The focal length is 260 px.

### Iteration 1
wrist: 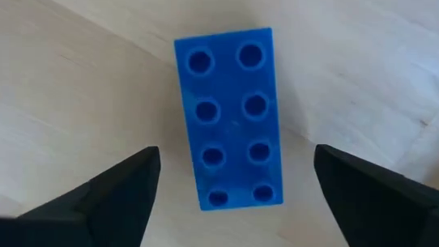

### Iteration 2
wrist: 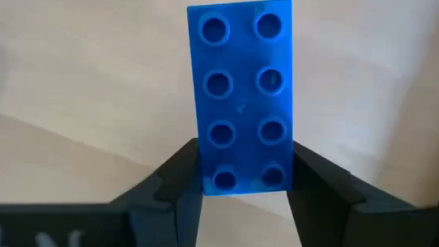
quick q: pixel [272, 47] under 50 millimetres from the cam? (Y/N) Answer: N
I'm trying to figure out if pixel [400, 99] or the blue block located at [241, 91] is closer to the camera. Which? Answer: The blue block located at [241, 91]
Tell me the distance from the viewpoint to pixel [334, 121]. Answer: Around 145 millimetres
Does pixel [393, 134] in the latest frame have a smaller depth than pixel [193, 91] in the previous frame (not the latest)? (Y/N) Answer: N
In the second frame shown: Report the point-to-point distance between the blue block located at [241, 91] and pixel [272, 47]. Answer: Around 16 millimetres
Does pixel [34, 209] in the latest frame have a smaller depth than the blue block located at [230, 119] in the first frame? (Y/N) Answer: Y
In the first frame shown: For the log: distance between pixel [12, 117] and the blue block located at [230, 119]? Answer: Around 102 millimetres
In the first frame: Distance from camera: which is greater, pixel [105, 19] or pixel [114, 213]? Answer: Pixel [105, 19]
